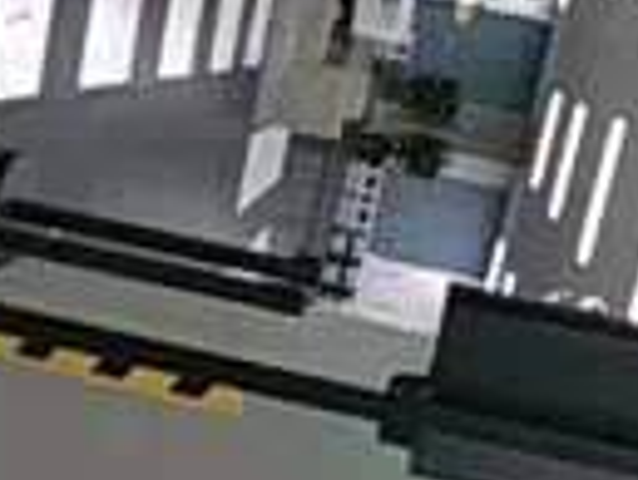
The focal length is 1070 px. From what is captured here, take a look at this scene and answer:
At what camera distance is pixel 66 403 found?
8.195 feet

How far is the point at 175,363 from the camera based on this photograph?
171.1 centimetres

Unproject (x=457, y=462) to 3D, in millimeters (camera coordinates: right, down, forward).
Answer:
(229, 368, 1760)

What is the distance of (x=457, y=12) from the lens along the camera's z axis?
10.378 meters

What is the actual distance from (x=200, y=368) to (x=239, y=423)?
0.791 meters

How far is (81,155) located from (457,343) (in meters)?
2.051

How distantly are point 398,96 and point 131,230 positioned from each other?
819.3 centimetres

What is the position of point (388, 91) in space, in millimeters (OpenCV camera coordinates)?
(684, -1459, 10536)

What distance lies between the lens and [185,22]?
4.388 meters

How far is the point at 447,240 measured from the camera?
1078.7 centimetres

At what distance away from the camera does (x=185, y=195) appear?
5164mm

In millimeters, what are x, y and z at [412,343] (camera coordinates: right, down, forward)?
(264, 291, 2989)

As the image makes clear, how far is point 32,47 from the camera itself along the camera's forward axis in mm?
2834

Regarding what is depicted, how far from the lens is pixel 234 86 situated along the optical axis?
5777 mm

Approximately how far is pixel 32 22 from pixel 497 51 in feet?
26.478

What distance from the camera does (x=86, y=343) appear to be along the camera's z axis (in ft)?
5.628
